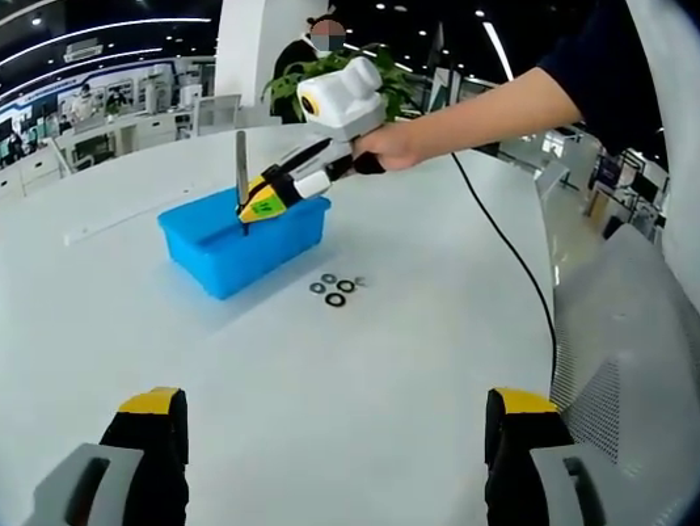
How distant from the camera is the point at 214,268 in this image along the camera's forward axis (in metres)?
0.209

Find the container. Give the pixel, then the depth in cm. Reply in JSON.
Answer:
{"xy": [239, 248], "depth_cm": 22.3}

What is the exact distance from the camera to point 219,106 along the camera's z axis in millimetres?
2032

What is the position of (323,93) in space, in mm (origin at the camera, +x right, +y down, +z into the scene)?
(-22, -154, 218)

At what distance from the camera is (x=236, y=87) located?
2.629 metres

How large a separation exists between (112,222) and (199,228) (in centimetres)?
19.5

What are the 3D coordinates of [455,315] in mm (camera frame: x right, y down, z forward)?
(106, 52, 261)

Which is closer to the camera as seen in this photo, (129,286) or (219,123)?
(129,286)

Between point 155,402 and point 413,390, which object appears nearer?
point 155,402

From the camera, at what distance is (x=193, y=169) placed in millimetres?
537

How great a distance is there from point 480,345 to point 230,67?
12.306 feet

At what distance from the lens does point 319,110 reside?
23.6cm

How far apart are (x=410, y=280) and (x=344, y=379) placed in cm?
14.8

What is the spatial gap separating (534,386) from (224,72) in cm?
390.9

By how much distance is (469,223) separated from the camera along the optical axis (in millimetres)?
466

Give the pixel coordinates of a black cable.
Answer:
[500, 234]

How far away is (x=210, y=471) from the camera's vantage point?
0.112m

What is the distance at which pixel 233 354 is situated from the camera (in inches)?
7.42

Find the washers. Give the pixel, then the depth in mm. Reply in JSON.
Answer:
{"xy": [332, 289], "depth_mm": 270}

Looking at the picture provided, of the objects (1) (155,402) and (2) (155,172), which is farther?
(2) (155,172)
